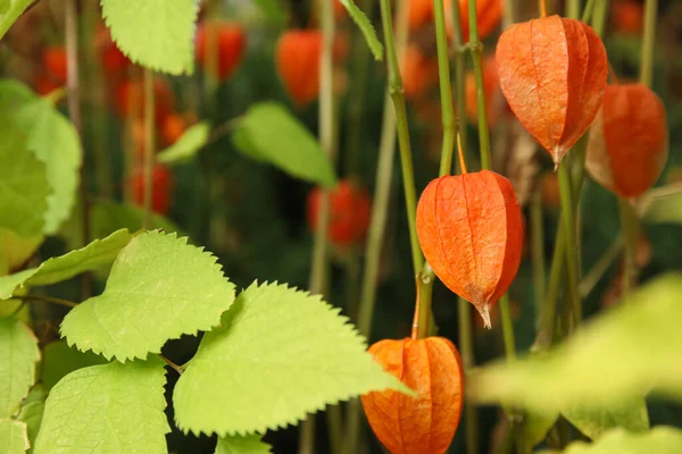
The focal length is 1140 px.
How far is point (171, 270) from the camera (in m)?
0.399
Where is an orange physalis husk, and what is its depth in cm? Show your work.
Position in the image: (472, 235)
Endpoints: (459, 175), (490, 327)
Size in the image = √((490 − 459)² + (327 − 175)²) = 155 px
Real size ≈ 5.2 cm
Depth = focal length × real size / size in the image = 1140 × 5.2 / 155 = 38.2 cm
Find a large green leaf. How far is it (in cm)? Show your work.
Position in the image: (273, 364)
Endpoints: (173, 396), (364, 339)
Size in the image = √((364 − 173)² + (396 − 339)²) = 199 px
Real size ≈ 6.4 cm
Depth = focal length × real size / size in the image = 1140 × 6.4 / 199 = 36.7 cm
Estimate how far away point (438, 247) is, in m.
0.382
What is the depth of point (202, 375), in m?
0.384
